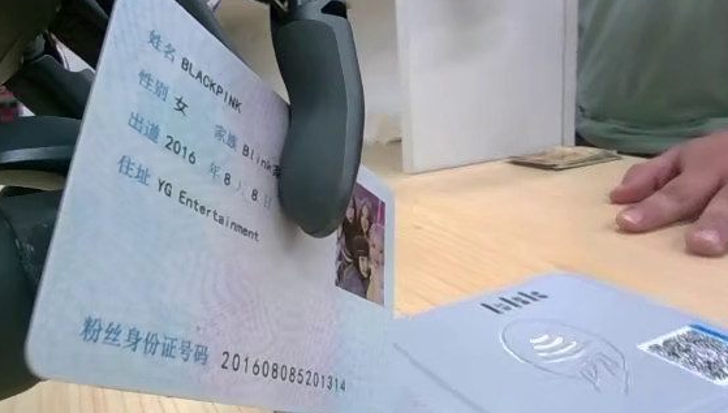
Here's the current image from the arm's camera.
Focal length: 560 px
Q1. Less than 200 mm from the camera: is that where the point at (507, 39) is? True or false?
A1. False

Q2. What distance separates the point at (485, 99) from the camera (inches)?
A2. 20.4

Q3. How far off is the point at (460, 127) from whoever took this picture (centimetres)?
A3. 51.3

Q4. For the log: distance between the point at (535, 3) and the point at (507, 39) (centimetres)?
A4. 4.4

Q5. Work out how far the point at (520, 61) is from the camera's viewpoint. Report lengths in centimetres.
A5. 52.9

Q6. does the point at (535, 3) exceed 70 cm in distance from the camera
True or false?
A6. False

